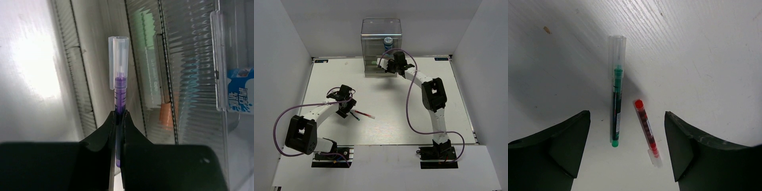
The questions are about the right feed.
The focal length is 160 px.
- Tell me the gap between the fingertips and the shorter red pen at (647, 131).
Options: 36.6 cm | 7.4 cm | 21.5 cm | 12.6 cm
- 7.4 cm
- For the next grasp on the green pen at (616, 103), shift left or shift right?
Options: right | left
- left
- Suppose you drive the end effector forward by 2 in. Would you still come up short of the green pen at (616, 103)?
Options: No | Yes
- No
